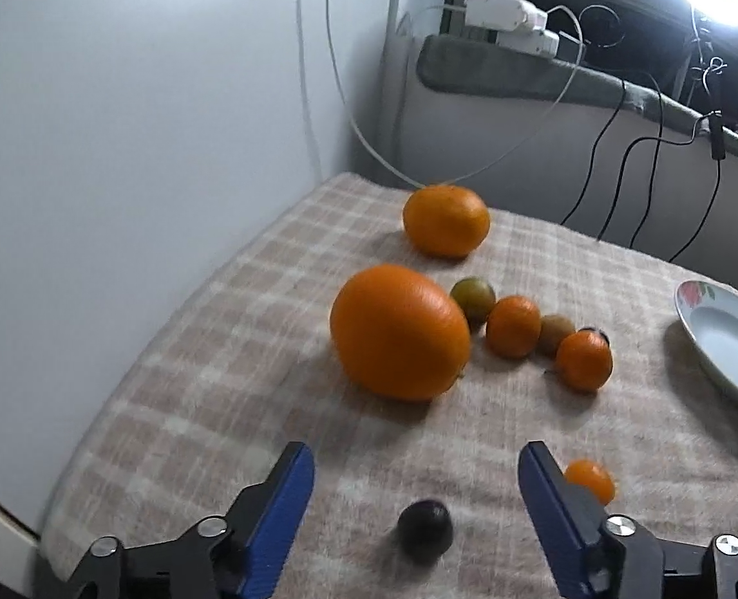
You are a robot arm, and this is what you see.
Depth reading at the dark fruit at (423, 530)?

I'd say 131 mm.

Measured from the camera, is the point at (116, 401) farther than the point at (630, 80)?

No.

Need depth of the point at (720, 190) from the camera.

Around 400 mm.

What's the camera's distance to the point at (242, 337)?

Maybe 242 mm.

